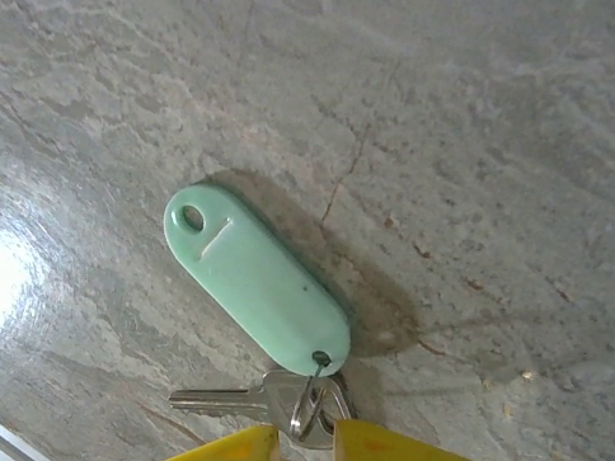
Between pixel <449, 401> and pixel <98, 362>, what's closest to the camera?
pixel <449, 401>
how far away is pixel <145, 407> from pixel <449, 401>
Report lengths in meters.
0.087
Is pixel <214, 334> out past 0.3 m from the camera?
No.
